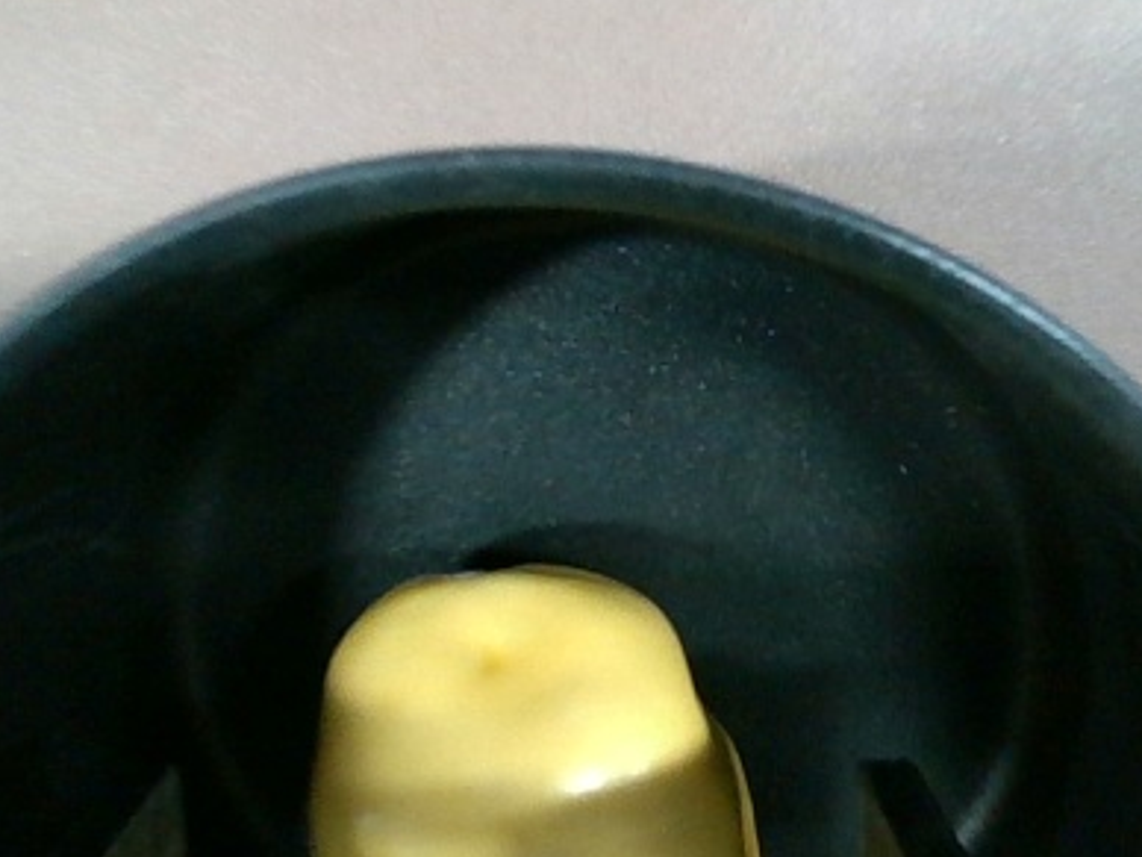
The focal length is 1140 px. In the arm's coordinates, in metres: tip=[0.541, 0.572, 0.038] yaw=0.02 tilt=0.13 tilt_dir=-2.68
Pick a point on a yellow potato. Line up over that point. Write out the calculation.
Yellow potato: pixel (531, 820)
Where the gripper would land: (520, 781)
Gap right in the image: about 0.004 m
Gap up in the image: about 0.004 m
Image right, in the arm's axes = (cos(yaw), sin(yaw)) = (cos(0.02), sin(0.02)) = (1.000, 0.020)
Image up, in the arm's axes = (-sin(yaw), cos(yaw)) = (-0.020, 1.000)
Move = gap right * image right + gap up * image up = 0.004 * (1.000, 0.020) + 0.004 * (-0.020, 1.000) = (0.004, 0.004) m
New position = tip + move = (0.541, 0.572) + (0.004, 0.004) = (0.545, 0.576) m
Distance to move = sqrt(0.004^2 + 0.004^2) = 0.006 m
Lined up already (within 0.02 m)? 0.006 < 0.02, so yes
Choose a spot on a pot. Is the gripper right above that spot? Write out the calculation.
Pot: pixel (619, 363)
Where the gripper would land: (520, 781)
Gap right in the image: about 0.012 m
Gap up in the image: about 0.055 m
Image right, in the arm's axes = (cos(yaw), sin(yaw)) = (cos(0.02), sin(0.02)) = (1.000, 0.020)
Image up, in the arm's axes = (-sin(yaw), cos(yaw)) = (-0.020, 1.000)
Move = gap right * image right + gap up * image up = 0.012 * (1.000, 0.020) + 0.055 * (-0.020, 1.000) = (0.011, 0.055) m
New position = tip + move = (0.541, 0.572) + (0.011, 0.055) = (0.552, 0.627) m
Distance to move = sqrt(0.011^2 + 0.055^2) = 0.056 m
Lined up (within 0.02 m)? 0.056 >= 0.02, so no
